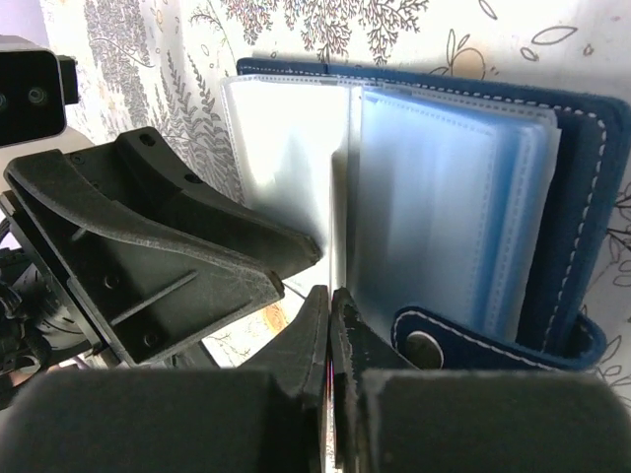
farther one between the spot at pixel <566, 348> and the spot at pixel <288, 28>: The spot at pixel <288, 28>.
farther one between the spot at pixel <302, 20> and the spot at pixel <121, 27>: The spot at pixel <121, 27>.
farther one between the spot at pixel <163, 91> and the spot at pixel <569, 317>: The spot at pixel <163, 91>.
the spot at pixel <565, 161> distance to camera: 3.5 inches.
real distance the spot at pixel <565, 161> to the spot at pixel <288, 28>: 4.5 inches.
